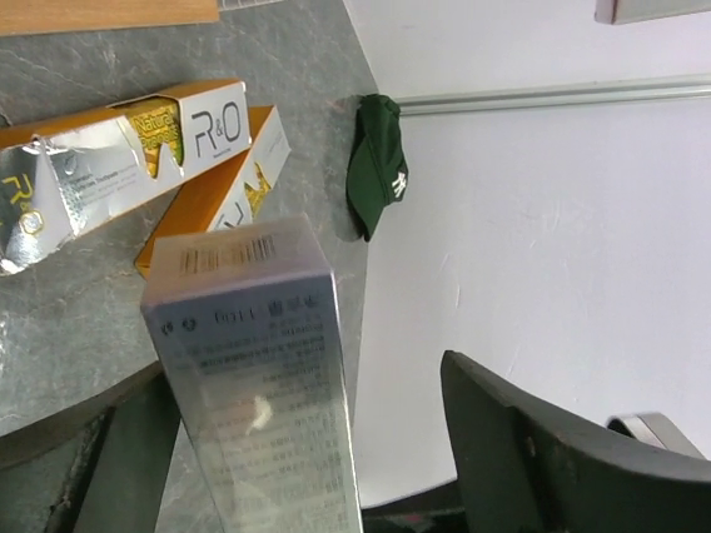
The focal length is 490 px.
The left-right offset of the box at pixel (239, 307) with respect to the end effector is 1.4 cm left.
